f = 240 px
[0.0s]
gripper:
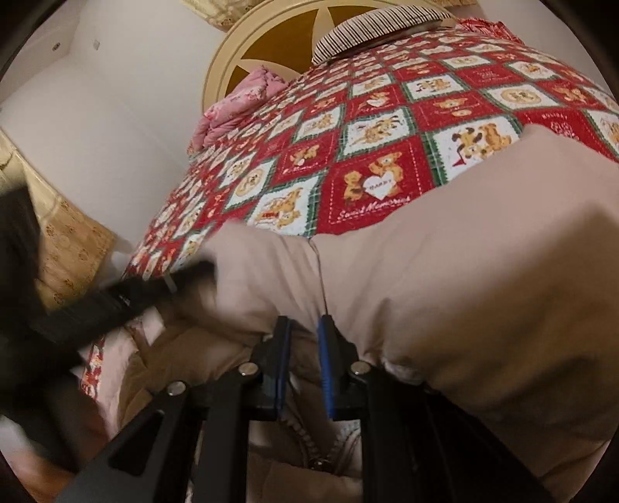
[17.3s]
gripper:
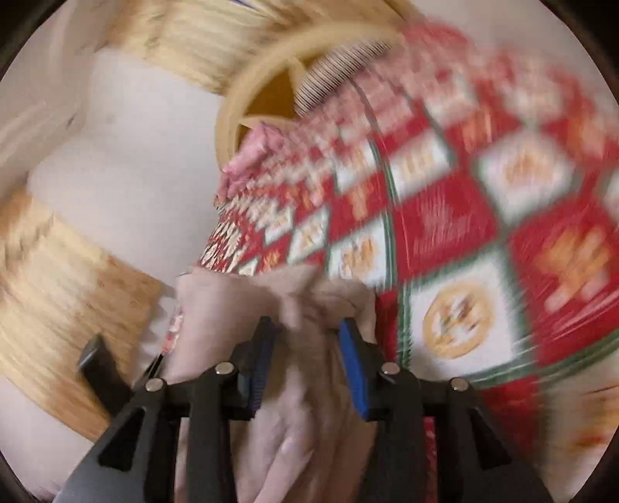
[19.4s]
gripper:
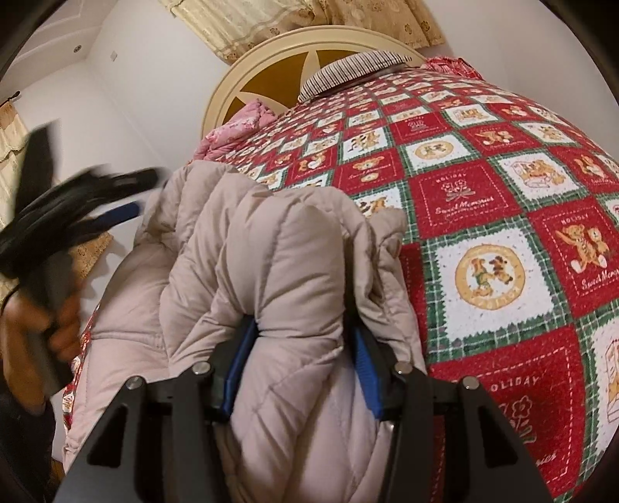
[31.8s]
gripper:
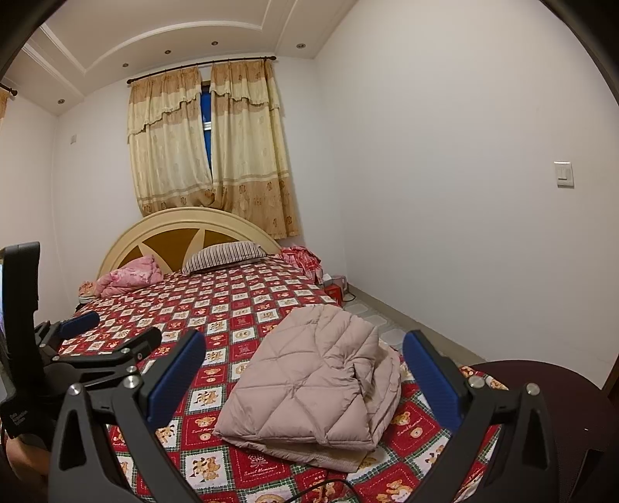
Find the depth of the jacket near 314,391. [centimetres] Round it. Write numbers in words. Thirty-two centimetres
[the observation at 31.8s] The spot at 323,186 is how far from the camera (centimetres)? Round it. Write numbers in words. Two hundred seven centimetres
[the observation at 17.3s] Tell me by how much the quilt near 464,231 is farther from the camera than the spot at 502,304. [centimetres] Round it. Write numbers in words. Four centimetres
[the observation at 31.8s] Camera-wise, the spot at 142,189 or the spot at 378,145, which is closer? The spot at 378,145
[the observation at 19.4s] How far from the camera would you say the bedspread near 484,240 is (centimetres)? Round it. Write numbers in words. Twelve centimetres
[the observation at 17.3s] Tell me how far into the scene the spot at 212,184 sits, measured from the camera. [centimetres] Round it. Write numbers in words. One hundred ninety-eight centimetres
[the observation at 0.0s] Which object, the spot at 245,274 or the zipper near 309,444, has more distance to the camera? The spot at 245,274
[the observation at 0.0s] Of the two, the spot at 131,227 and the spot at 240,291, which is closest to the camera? The spot at 240,291
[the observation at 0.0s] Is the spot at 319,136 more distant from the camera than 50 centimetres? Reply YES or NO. NO
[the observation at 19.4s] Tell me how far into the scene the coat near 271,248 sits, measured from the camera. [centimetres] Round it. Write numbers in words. Nine centimetres
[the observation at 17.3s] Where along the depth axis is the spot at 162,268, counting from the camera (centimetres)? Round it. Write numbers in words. One hundred seventy-two centimetres
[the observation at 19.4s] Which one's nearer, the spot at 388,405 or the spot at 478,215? The spot at 388,405
